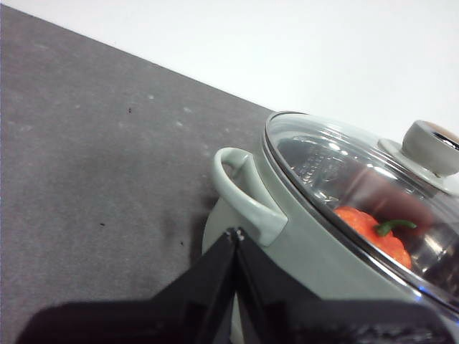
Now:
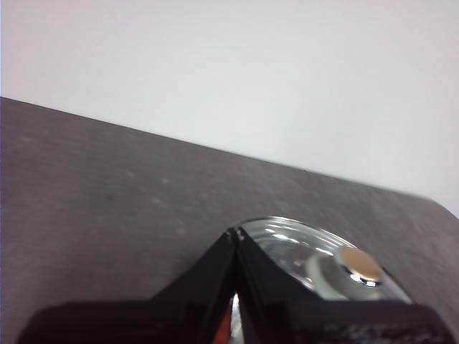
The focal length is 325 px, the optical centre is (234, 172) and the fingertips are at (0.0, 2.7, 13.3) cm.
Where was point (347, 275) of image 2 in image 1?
[441, 141]
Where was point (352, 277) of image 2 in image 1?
[447, 143]
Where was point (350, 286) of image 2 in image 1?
[443, 153]
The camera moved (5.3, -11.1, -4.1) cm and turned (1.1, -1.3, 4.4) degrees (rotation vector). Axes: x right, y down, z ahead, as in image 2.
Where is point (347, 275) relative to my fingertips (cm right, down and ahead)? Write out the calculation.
Same point in image 1: (441, 141)
Lens distortion: small
Without the rotation = (441, 141) rotated by (-1.1, 1.3, -4.4) degrees = (448, 131)
Disparity in y = 131 - 275 = -144 px
Pixels from centre = 131 - 172 = -41 px
Depth = (focal length · move down - pixels from centre · move ahead) / disparity = (325 · (-11.1) - (-41) · (-4.1)) / (-144) = (-3607.5 - 168.1) / (-144) = -3775.6 / (-144) = 26.2 cm
Right of the camera = (x - centre x) · depth / focal length = (347 - 234) · 26.2 / 325 = 9.1 cm
Down from the camera = (y - centre y) · depth / focal length = (275 - 172) · 26.2 / 325 = 8.3 cm
Offset = (right, down, depth) - fingertips = (9.1, 8.3, 26.2) - (0.0, 2.7, 13.3) = (9.1, 5.6, 12.9) cm
Would closing now pinch that exact spot? no
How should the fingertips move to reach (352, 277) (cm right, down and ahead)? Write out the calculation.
Same point in image 1: (447, 143)
Lens distortion: small
Without the rotation = (447, 143) rotated by (-1.1, 1.3, -4.4) degrees = (455, 132)
Disparity in y = 132 - 277 = -145 px
Pixels from centre = 132 - 172 = -40 px
Depth = (focal length · move down - pixels from centre · move ahead) / disparity = (325 · (-11.1) - (-40) · (-4.1)) / (-145) = (-3607.5 - 164) / (-145) = -3771.5 / (-145) = 26.0 cm
Right of the camera = (x - centre x) · depth / focal length = (352 - 234) · 26.0 / 325 = 9.4 cm
Down from the camera = (y - centre y) · depth / focal length = (277 - 172) · 26.0 / 325 = 8.4 cm
Offset = (right, down, depth) - fingertips = (9.4, 8.4, 26.0) - (0.0, 2.7, 13.3) = (9.4, 5.7, 12.7) cm
Would closing now pinch that exact spot? no
